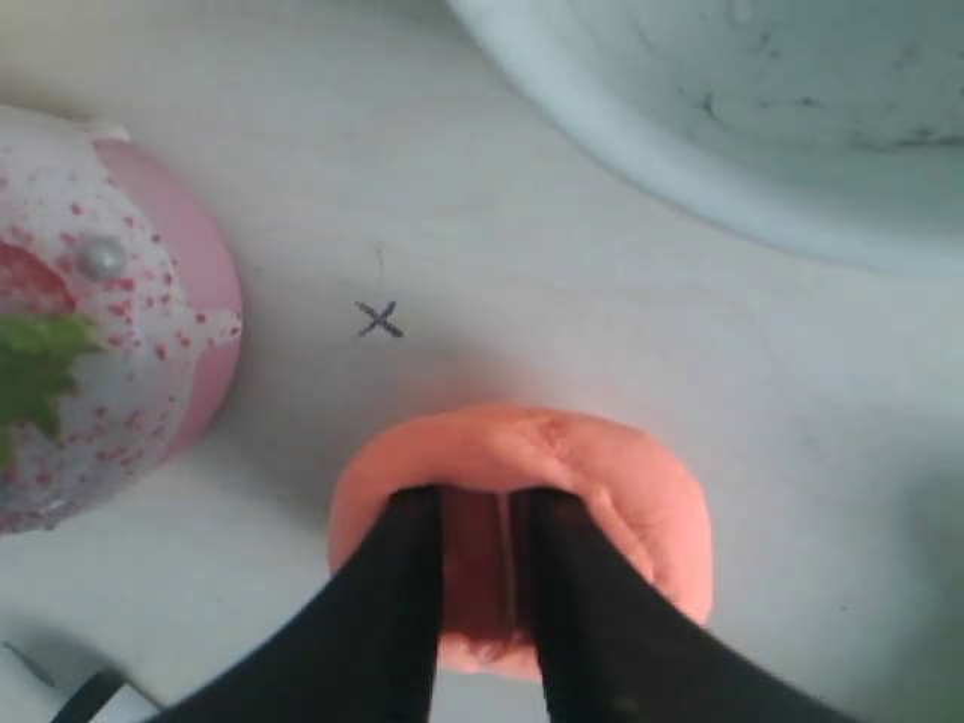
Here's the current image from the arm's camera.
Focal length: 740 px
I need the distance from the fingertips to the bowl near (799, 124).
Answer: approx. 81 millimeters
